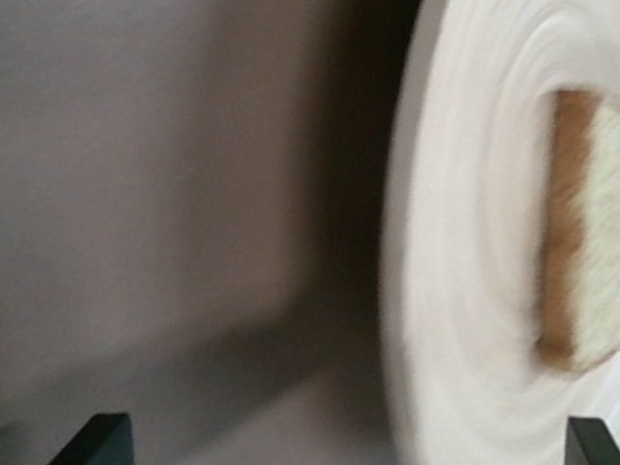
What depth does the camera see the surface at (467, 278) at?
24.9 centimetres
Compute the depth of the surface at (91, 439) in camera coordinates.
14.5 centimetres
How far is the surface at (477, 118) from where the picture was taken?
23.8 centimetres
